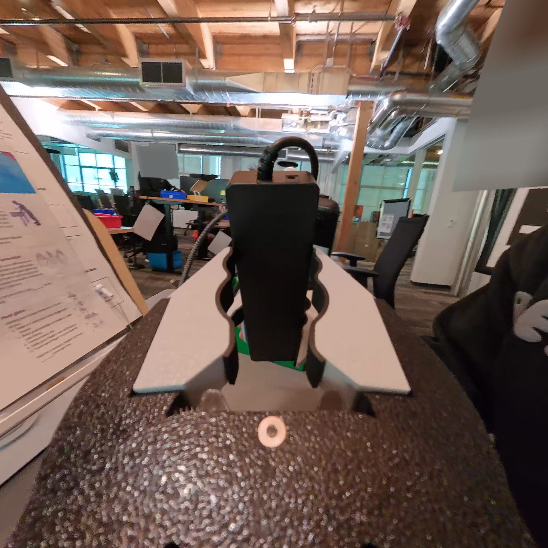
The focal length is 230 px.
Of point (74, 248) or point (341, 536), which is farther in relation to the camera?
point (74, 248)

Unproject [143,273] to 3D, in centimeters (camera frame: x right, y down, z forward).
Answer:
(-190.5, -0.2, 335.5)

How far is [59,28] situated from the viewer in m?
3.523

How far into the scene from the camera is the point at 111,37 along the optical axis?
318.2cm

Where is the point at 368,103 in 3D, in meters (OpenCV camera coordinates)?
(1.442, -2.603, 3.504)

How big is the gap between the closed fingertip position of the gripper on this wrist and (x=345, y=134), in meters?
5.409

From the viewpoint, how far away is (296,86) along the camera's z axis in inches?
125.17

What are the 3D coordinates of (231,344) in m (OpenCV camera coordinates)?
(-0.014, 0.023, 0.074)

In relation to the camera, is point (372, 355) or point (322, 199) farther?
point (322, 199)

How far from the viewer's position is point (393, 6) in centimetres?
254.6

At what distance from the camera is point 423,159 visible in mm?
4369

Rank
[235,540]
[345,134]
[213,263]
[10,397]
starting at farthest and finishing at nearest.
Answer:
[345,134], [10,397], [213,263], [235,540]

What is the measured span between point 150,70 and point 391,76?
3433 millimetres

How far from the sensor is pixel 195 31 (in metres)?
2.984

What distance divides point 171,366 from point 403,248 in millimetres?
1436

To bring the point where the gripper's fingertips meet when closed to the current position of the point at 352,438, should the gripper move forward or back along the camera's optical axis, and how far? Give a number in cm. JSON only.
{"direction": "back", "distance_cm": 10.4}

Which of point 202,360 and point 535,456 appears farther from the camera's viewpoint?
point 535,456

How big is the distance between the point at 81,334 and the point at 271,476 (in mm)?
356

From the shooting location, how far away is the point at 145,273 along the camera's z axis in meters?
3.361

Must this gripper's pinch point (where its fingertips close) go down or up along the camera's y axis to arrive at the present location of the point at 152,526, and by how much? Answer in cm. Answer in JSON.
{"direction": "down", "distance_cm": 5.6}

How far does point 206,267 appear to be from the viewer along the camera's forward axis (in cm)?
11.2

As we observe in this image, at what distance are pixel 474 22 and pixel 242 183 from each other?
15.189 feet

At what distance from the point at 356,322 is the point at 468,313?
35.7cm

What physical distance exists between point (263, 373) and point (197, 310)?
404mm

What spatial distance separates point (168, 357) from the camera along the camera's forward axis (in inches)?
2.75

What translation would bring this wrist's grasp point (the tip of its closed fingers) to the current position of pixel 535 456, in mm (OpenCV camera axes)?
(260, 196, 76)

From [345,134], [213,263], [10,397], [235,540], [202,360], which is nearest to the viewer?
[235,540]
